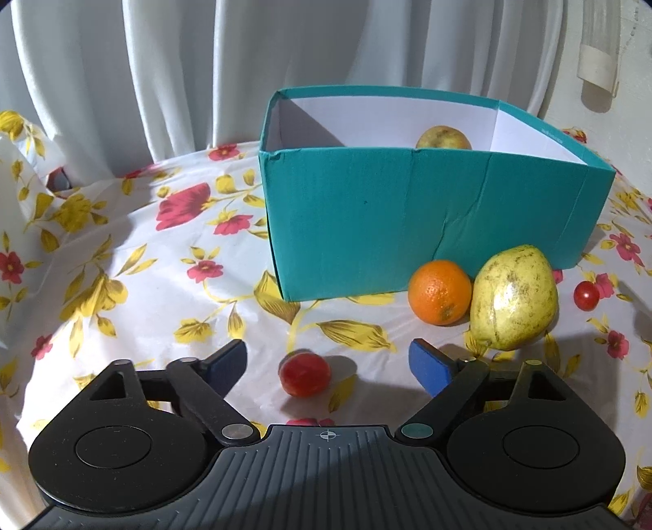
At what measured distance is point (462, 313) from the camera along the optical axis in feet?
0.58

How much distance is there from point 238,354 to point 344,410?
0.226 feet

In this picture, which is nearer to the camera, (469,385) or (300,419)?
(469,385)

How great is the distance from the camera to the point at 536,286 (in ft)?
0.48

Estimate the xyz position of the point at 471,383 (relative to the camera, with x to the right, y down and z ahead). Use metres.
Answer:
(0.044, 0.034, 0.080)

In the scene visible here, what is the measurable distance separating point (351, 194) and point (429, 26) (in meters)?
0.45

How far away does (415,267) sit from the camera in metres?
0.20

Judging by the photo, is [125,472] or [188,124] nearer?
[125,472]

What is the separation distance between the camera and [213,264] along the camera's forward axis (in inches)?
9.47

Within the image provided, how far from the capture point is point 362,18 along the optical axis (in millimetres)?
343

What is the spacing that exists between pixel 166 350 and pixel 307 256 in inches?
4.49

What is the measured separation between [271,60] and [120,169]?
284mm

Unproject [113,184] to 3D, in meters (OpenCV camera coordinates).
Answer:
(-0.308, -0.123, 0.352)

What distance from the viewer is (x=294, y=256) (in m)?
0.18

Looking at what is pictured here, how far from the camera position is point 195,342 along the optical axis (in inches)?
7.33

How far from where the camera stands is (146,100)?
0.31 meters

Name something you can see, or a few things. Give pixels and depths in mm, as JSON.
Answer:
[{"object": "teal box", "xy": [408, 220], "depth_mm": 172}, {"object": "small red tomato", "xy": [305, 374], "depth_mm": 152}, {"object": "yellow-green pear", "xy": [514, 299], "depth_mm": 150}]

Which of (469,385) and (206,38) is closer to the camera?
(469,385)
